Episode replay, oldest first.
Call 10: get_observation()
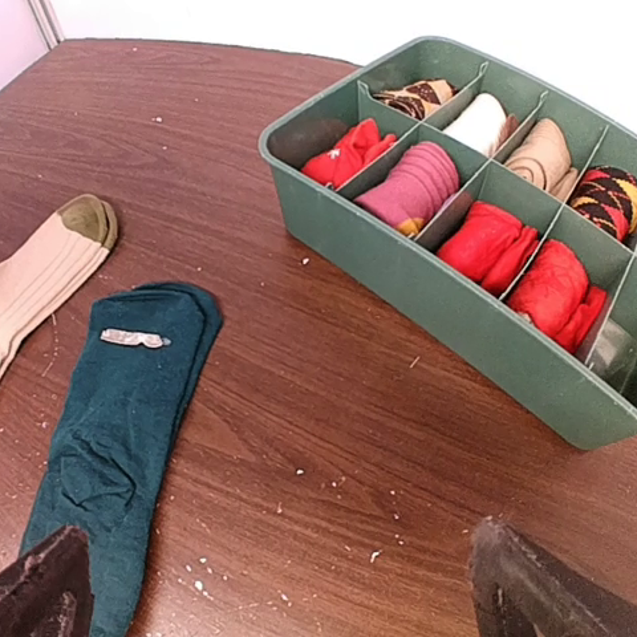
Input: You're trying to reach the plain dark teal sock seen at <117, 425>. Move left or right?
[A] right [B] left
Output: B
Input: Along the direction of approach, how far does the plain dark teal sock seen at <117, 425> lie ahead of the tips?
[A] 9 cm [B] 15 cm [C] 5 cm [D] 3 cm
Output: B
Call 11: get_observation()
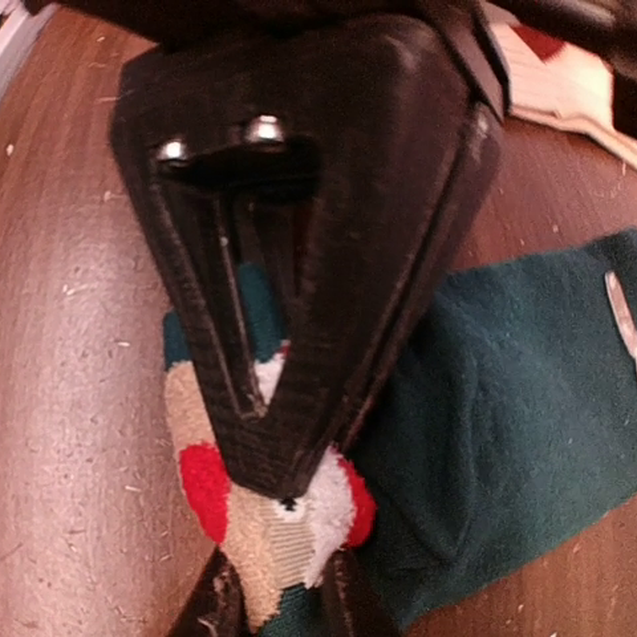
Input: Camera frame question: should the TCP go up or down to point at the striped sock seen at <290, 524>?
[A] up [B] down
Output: A
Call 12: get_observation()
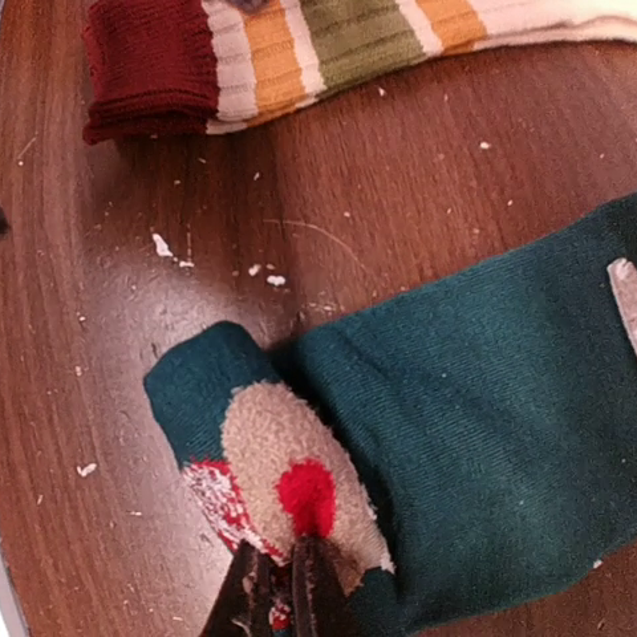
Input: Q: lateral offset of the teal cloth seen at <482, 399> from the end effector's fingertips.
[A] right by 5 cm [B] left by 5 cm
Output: A
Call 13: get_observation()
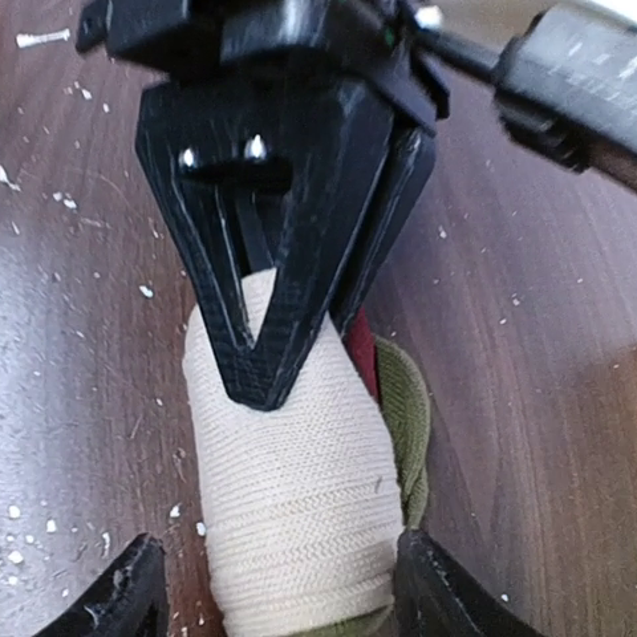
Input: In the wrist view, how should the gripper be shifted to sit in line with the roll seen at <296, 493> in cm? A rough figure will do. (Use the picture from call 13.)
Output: Right by 0 cm, up by 1 cm
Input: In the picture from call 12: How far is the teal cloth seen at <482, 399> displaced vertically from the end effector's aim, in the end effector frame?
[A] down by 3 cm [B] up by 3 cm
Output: B
